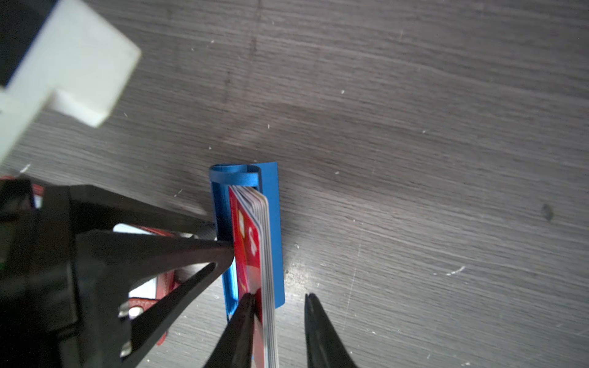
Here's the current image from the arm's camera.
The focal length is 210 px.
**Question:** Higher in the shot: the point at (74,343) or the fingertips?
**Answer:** The fingertips.

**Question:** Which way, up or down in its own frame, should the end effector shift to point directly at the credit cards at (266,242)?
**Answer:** Up.

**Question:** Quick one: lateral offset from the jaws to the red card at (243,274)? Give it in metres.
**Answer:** 0.020 m to the left.

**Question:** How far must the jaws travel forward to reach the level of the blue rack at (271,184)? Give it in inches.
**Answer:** 1.5 in.

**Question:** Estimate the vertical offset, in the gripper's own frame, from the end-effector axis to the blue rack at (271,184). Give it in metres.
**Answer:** 0.037 m up.

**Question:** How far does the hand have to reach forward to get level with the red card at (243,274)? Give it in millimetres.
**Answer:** 16 mm.

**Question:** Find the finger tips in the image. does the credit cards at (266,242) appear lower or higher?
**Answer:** Higher.

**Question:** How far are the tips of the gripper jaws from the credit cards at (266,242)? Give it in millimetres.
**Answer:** 29 mm.

